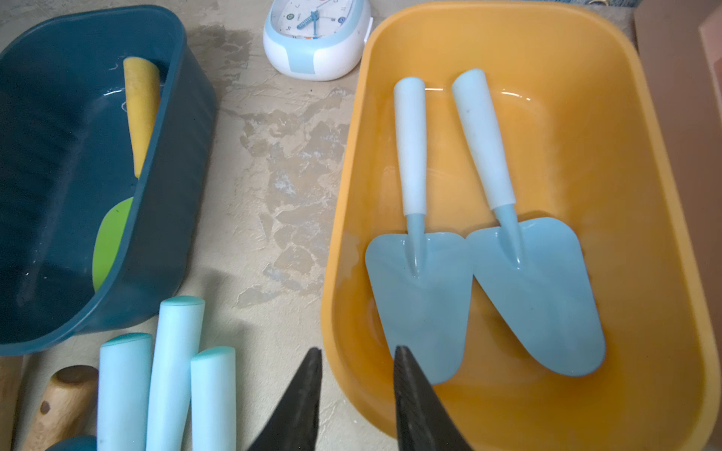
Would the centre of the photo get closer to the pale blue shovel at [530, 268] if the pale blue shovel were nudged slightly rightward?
no
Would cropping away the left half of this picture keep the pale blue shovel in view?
yes
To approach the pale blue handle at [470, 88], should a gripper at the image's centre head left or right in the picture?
right
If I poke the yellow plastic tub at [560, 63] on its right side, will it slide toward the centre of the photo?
yes
